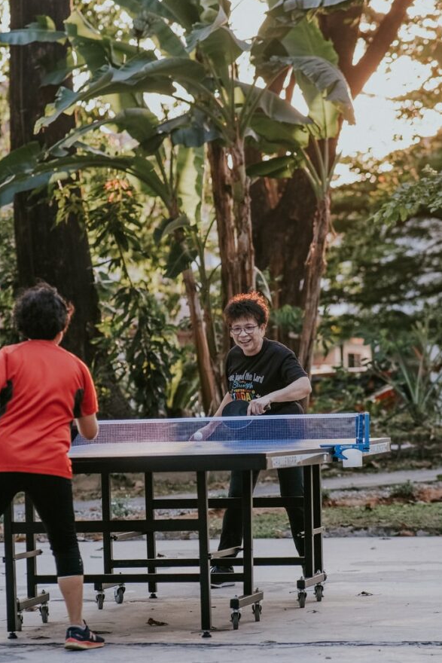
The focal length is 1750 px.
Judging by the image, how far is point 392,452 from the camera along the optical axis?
81.5 feet

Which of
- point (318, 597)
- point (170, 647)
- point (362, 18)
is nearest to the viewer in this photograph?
point (170, 647)

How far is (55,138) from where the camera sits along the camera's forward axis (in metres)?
21.9

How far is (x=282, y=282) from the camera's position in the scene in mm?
24551

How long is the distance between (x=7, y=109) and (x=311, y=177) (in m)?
12.0

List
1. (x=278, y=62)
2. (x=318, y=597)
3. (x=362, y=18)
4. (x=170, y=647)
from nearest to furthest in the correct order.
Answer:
(x=170, y=647) < (x=318, y=597) < (x=278, y=62) < (x=362, y=18)

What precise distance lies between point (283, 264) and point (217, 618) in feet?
48.5

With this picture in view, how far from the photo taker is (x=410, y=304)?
47.6 metres

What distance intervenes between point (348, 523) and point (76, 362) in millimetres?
7773

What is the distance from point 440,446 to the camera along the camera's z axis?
25.2m

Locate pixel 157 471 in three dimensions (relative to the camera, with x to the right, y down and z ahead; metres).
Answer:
(-0.32, 0.70, 8.79)

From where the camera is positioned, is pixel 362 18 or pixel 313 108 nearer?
pixel 313 108

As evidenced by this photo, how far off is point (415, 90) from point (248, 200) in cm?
1119

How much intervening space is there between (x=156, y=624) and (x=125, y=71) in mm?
7367

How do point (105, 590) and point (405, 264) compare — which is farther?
point (405, 264)

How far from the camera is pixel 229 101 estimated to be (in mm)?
17799

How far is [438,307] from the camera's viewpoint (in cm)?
3924

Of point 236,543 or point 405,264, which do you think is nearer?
point 236,543

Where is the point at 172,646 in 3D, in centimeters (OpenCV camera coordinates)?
(-24, 155, 857)

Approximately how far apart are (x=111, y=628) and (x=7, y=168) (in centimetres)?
1086

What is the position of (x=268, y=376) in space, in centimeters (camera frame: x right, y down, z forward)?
(30, 28, 1108)

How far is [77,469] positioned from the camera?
9.06 meters

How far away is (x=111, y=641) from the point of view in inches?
352
